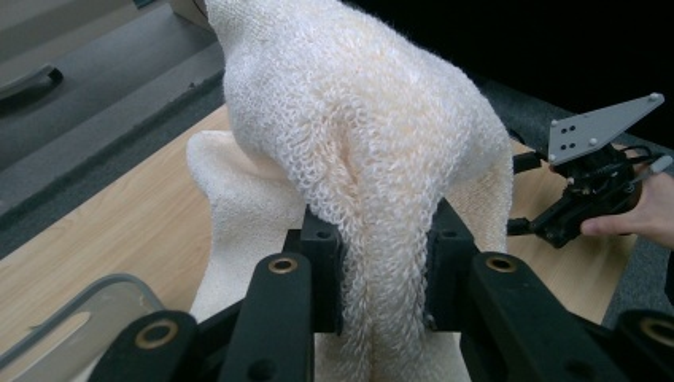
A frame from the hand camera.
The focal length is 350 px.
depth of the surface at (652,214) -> Estimated at 0.320 m.
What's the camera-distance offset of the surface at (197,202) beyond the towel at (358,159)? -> The gap is 0.388 m.
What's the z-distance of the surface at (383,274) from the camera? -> 0.083 m, roughly.
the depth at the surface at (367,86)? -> The surface at (367,86) sits about 0.088 m away.
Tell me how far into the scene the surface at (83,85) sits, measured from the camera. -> Depth: 1.565 m.
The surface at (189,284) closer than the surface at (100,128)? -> Yes
